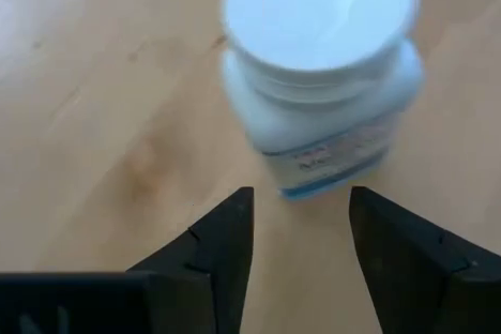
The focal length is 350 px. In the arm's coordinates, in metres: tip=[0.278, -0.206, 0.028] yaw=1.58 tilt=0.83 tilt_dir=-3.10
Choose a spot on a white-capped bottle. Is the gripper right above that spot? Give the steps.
White-capped bottle: at (321, 66)
Spot straight below the gripper: (294, 225)
Offset right in the image ≈ 0.003 m
Offset up in the image ≈ 0.012 m
Image right, in the arm's axes = (cos(yaw), sin(yaw)) = (cos(1.58), sin(1.58)) = (-0.009, 1.000)
Image up, in the arm's axes = (-sin(yaw), cos(yaw)) = (-1.000, -0.009)
Move = offset right × image right + offset up × image up = 0.003 × (-0.009, 1.000) + 0.012 × (-1.000, -0.009) = (-0.012, 0.003) m
Goal = tip + move = (0.278, -0.206) + (-0.012, 0.003) = (0.266, -0.203) m
Distance to move = √((-0.012)² + 0.003²) = 0.012 m
Lined up (within 0.02 m)? 0.012 < 0.02, so yes
